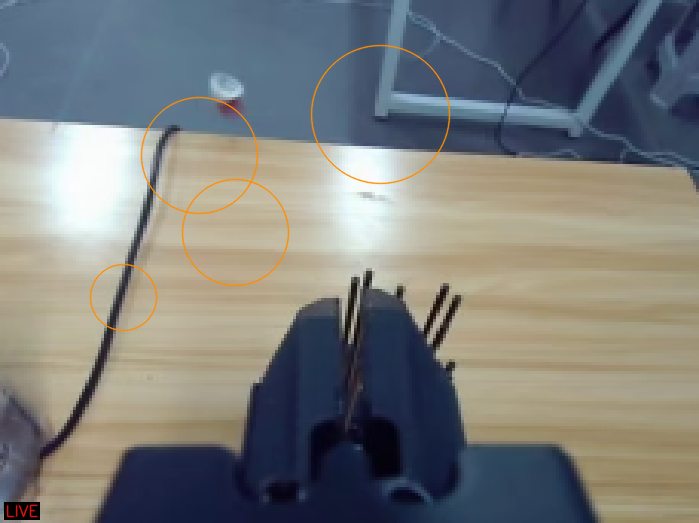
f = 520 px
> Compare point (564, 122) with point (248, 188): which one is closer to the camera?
The nearer one is point (248, 188).
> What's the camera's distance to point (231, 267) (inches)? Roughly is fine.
Roughly 19 inches.
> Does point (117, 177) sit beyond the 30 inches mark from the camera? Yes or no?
no
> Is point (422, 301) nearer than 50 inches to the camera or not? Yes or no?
yes
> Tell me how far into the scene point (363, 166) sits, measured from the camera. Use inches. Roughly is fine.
Roughly 23 inches from the viewpoint.
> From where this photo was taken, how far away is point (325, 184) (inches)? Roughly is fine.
The camera is 22 inches from point (325, 184).
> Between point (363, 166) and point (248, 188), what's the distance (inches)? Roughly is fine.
5 inches or so.
